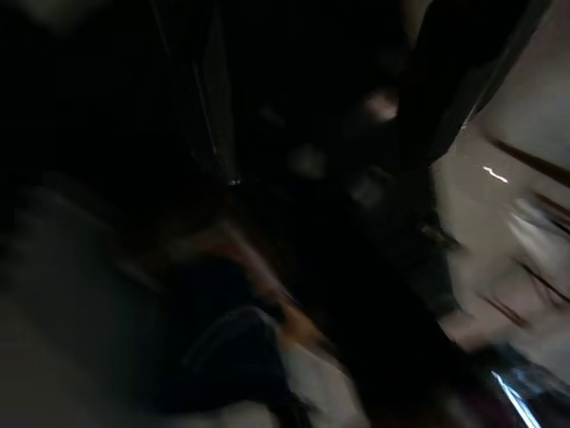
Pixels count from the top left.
Give me the depth of the spot at (196,413).
86.5 centimeters.
The spot at (128,364) — depth?
84.9 centimeters.
Say the depth of the spot at (133,406).
83.1 centimeters.
